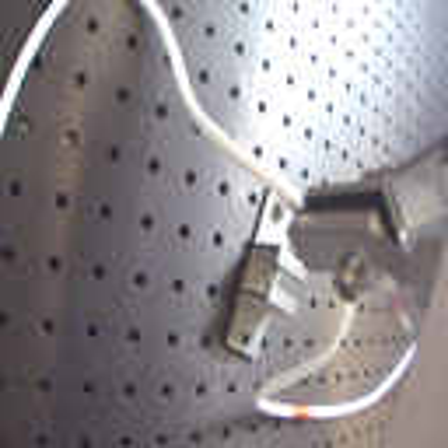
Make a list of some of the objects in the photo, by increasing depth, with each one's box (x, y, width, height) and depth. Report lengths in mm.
1. white cable: [0, 0, 70, 140], 150 mm
2. gray metal bracket: [228, 192, 76, 165], 233 mm

